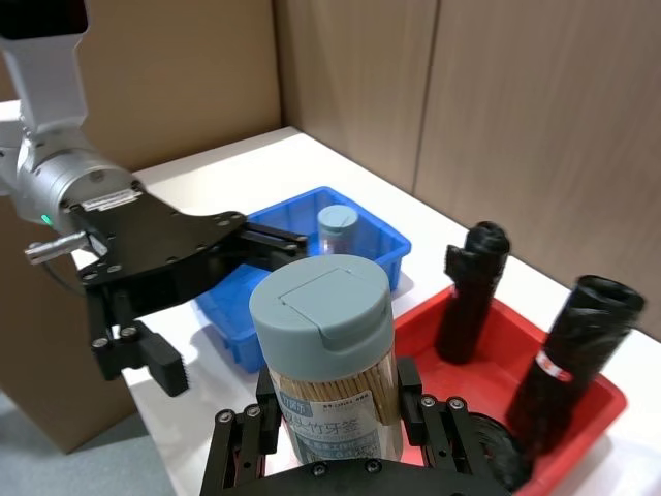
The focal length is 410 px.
**Estimate how far from the lens point (216, 118) is. A rough figure will do.**
About 82 centimeters.

**Please tell me the depth of point (43, 45) as seen from the camera. A rough figure will do.**
About 20 centimeters.

**From the viewpoint of this shot, is point (89, 167) under 39 centimeters away?**
Yes.

